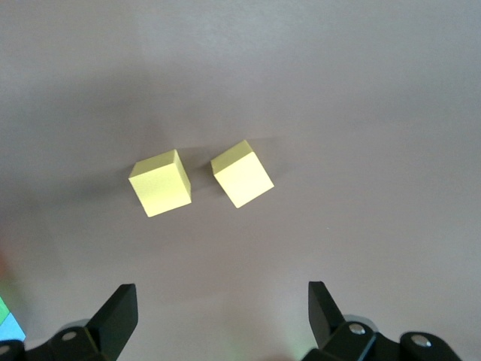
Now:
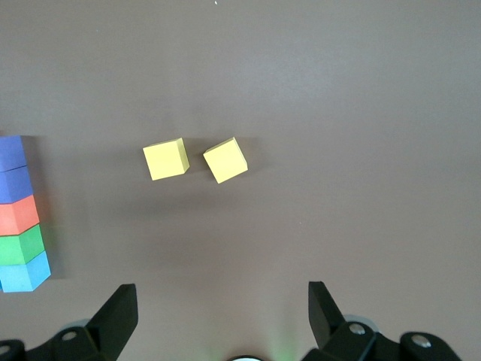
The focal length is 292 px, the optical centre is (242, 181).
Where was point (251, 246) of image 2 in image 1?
[273, 262]
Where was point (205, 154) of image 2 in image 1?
[216, 174]
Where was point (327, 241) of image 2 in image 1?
[357, 243]
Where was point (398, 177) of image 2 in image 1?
[437, 163]
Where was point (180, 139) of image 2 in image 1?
[175, 153]
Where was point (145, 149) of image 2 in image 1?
[132, 179]
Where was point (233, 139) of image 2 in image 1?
[251, 149]
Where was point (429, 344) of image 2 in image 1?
on the gripper
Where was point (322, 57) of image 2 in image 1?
[356, 21]
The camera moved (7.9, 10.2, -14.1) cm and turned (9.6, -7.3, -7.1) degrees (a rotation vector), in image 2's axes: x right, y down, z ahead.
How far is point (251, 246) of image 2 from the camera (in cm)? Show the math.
Match in image 1: (273, 262)
Lens distortion: small
With the camera's turn undone = (273, 262) rotated by (-9.6, 7.3, 7.1) degrees = (300, 326)
Parallax in y = 326 - 246 = 80 px
Pixels from centre = 326 - 181 = 145 px
Depth = (focal length · move down - pixels from centre · move ahead) / parallax = (292 · 10.2 - 145 · (-14.1)) / 80 = (2978.4 - (-2044.5)) / 80 = 5022.9 / 80 = 62.8 cm
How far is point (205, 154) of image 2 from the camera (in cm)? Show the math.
Match in image 1: (216, 174)
Lens distortion: small
With the camera's turn undone = (216, 174) rotated by (-9.6, 7.3, 7.1) degrees = (251, 222)
Parallax in y = 222 - 154 = 68 px
Pixels from centre = 222 - 181 = 41 px
Depth = (focal length · move down - pixels from centre · move ahead) / parallax = (292 · 10.2 - 41 · (-14.1)) / 68 = (2978.4 - (-578.1)) / 68 = 3556.5 / 68 = 52.3 cm
